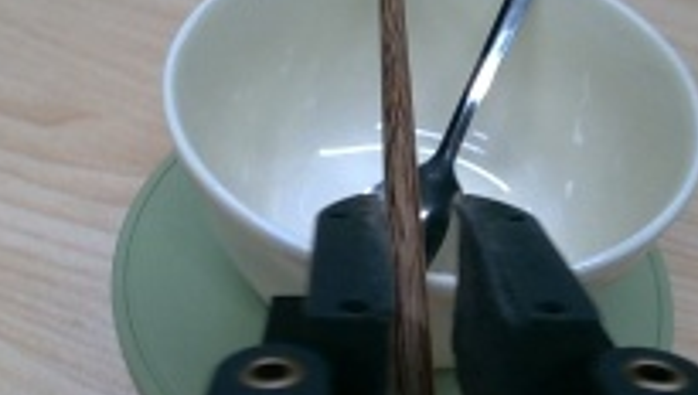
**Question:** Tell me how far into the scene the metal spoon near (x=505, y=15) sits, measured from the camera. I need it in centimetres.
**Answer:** 20.1 centimeters

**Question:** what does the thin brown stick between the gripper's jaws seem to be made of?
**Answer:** it seems to be made of wood.

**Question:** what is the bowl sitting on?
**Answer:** the bowl is sitting on a round green mat or saucer.

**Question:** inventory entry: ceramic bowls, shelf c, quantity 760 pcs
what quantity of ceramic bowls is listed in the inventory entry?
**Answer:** 760 pcs

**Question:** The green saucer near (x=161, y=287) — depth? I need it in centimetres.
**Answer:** 20.5 centimeters

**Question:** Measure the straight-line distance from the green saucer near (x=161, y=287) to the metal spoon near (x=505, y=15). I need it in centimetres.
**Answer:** 12.0 centimeters

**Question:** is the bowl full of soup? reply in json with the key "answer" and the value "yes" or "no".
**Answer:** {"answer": "no"}

